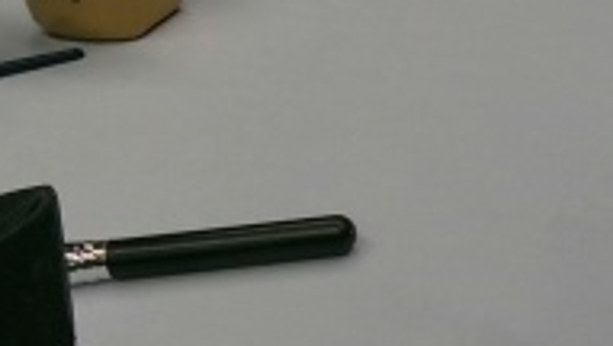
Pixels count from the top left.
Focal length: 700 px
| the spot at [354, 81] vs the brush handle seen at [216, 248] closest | brush handle seen at [216, 248] |
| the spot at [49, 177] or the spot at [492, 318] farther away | spot at [49, 177] |
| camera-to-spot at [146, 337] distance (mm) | 194 |
